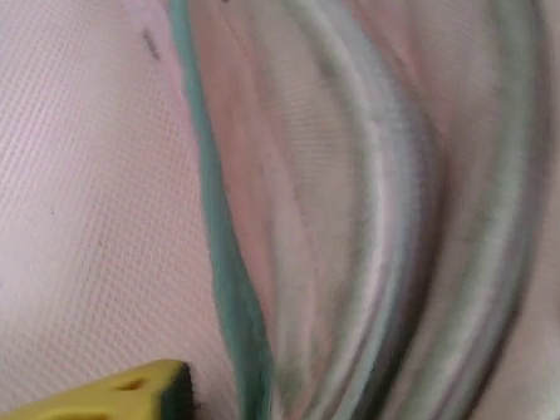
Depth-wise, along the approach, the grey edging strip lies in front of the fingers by 0.9 centimeters.
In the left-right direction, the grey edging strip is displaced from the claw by 1.3 centimeters left.
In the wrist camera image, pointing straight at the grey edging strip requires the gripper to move up.
